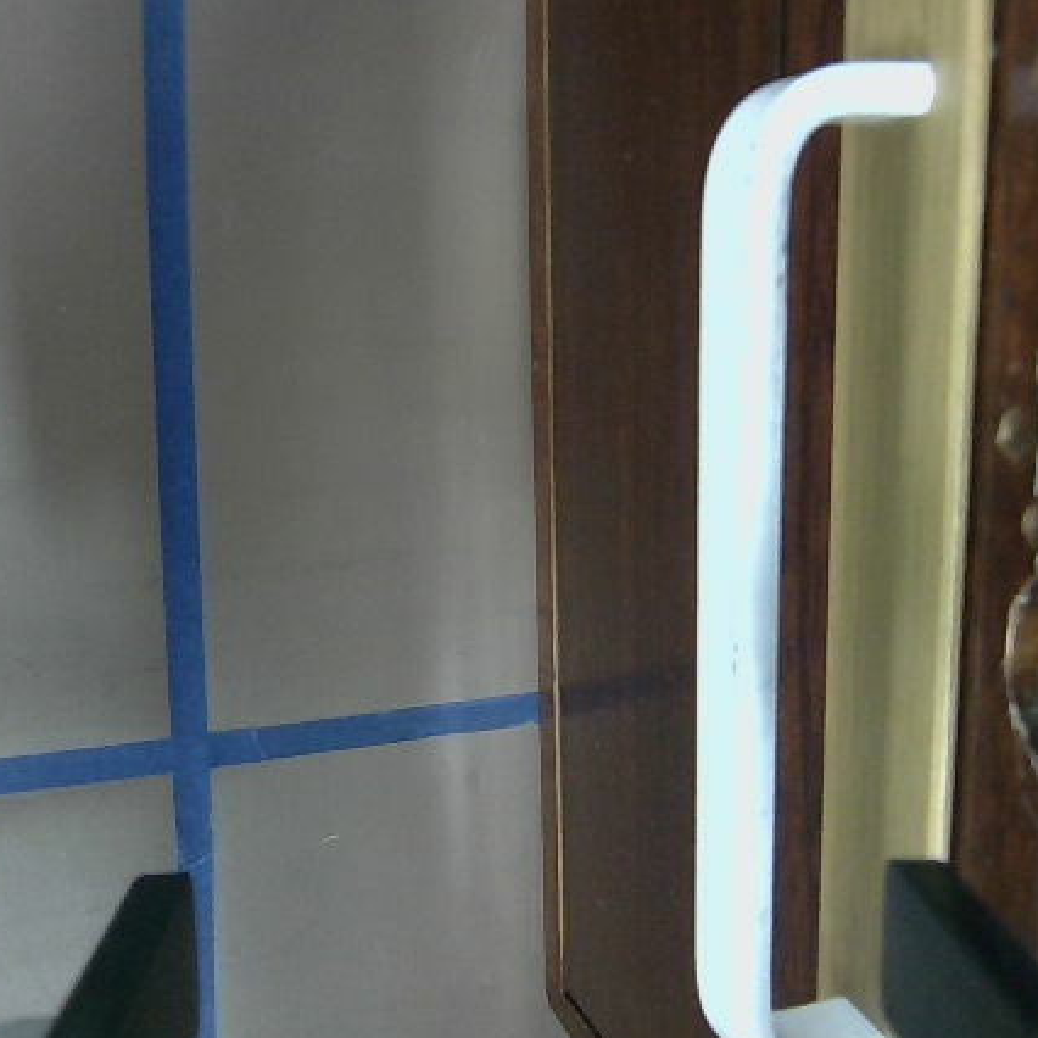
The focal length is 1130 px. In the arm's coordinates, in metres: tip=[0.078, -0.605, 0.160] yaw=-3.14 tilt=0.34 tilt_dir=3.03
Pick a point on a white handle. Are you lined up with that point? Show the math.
White handle: at (763, 135)
Going straight down, the gripper lands at: (296, 612)
Gap right in the picture ~ 0.038 m
Gap up in the picture ~ 0.105 m
Picture right, in the arm's axes = (cos(yaw), sin(yaw)) = (cos(-3.14), sin(-3.14)) = (-1.000, -0.002)
Picture up, in the arm's axes = (-sin(yaw), cos(yaw)) = (0.002, -1.000)
Move = gap right * picture right + gap up * picture up = 0.038 * (-1.000, -0.002) + 0.105 * (0.002, -1.000) = (-0.038, -0.105) m
Goal = tip + move = (0.078, -0.605) + (-0.038, -0.105) = (0.040, -0.710) m
Distance to move = sqrt((-0.038)**2 + (-0.105)**2) = 0.112 m
Lined up (within 0.02 m)? 0.112 >= 0.02, so no
